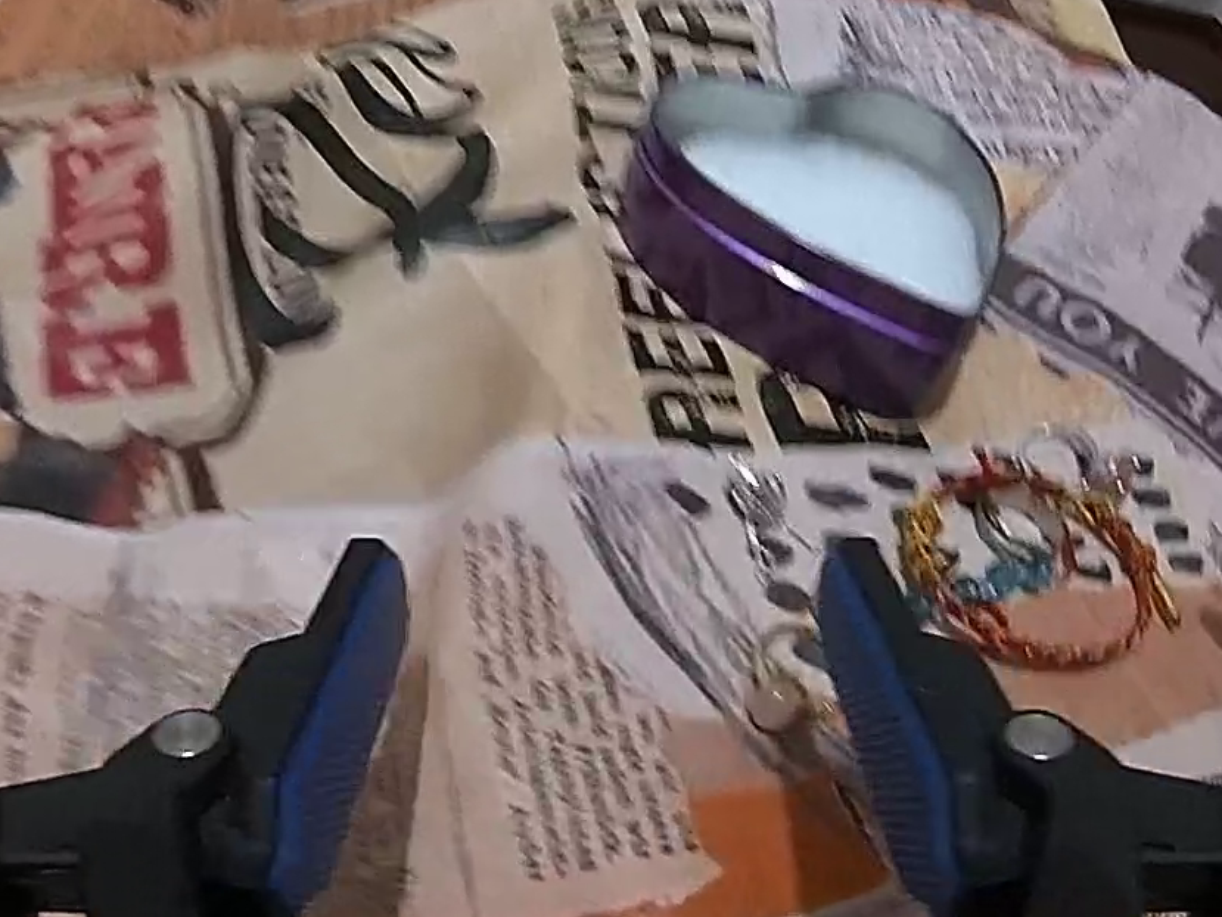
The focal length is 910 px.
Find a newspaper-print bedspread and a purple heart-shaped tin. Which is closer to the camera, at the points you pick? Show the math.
Newspaper-print bedspread: pixel (123, 619), depth ~ 14.7 cm
Purple heart-shaped tin: pixel (817, 245), depth ~ 19.2 cm
Depths: 14.7 < 19.2
Closer: newspaper-print bedspread
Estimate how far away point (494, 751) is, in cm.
12.9
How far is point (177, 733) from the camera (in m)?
0.07
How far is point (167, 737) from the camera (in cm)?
7.2
